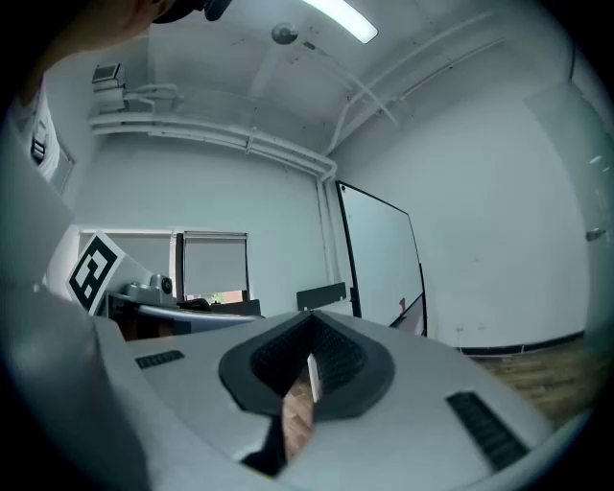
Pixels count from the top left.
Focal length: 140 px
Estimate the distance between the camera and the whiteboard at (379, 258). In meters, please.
approximately 0.80 meters
